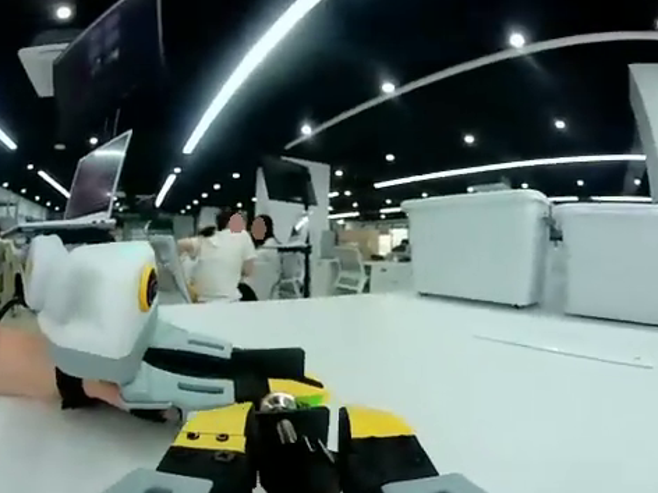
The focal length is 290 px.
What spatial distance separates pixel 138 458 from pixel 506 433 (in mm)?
235

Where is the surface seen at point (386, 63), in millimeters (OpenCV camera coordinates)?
(666, -1987, 2700)

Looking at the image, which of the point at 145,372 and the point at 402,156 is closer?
the point at 145,372

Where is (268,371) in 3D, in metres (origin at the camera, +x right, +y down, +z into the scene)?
(-0.038, 0.081, 0.176)

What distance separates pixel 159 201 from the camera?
463.1 centimetres

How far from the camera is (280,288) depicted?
97.70 inches

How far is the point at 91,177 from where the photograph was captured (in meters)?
0.612

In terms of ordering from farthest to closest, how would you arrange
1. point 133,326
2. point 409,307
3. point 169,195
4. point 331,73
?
point 169,195 → point 331,73 → point 409,307 → point 133,326

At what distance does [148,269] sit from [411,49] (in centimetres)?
320.4

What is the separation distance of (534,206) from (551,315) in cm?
24.6

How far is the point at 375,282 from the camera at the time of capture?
2968 millimetres

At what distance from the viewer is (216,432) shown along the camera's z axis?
7.5 centimetres

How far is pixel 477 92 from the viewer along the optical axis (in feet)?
9.885

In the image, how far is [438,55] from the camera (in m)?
2.420

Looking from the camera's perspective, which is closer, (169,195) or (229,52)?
(229,52)

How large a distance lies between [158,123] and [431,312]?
413.3 cm

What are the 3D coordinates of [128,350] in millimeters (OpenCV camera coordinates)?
(-99, 51, 115)

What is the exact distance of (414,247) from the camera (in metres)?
0.844

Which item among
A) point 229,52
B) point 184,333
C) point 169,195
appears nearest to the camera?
point 184,333

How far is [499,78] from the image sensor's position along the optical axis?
2.628m

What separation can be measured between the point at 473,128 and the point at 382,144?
61.07 inches

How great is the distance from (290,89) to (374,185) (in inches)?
95.11

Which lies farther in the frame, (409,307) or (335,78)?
(335,78)
